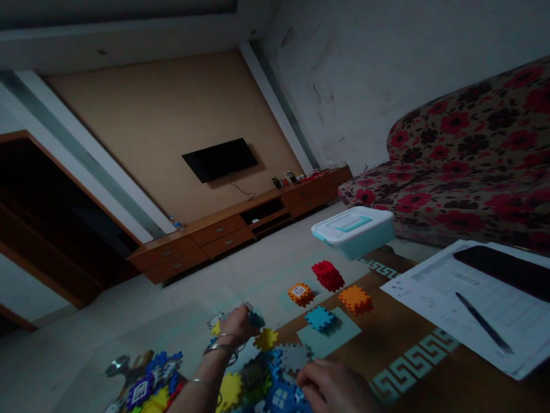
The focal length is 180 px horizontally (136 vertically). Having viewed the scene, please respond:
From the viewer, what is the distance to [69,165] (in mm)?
1640

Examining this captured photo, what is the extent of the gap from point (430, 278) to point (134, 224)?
2538 millimetres

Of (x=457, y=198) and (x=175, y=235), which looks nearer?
(x=457, y=198)

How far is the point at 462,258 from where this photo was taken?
0.80m

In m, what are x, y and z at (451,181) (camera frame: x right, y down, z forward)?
(0.959, -0.179, 0.969)

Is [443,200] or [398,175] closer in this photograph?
[443,200]

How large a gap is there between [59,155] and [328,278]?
2458 mm

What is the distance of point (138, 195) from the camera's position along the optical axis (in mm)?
1916

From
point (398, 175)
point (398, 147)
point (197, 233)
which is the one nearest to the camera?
point (398, 175)

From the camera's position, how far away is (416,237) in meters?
1.01

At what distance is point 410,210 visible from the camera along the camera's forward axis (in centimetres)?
89.8

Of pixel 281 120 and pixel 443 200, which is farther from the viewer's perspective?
pixel 281 120

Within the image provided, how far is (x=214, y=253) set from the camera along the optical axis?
200.9cm

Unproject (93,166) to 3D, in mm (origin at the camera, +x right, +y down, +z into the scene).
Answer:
(-1658, -486, 1663)

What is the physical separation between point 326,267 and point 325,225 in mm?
231

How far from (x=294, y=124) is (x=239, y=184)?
49.40 inches

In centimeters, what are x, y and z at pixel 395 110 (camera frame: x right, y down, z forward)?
(99.5, -104.4, 145.5)

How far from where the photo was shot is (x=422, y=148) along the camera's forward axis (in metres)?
1.20

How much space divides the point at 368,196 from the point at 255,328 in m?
1.02

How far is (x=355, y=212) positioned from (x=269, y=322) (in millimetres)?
893

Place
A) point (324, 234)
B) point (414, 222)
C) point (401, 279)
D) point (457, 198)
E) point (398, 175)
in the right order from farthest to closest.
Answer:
1. point (398, 175)
2. point (414, 222)
3. point (457, 198)
4. point (324, 234)
5. point (401, 279)

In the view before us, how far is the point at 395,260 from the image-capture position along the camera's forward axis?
652mm

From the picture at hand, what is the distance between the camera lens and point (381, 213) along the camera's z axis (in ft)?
1.98
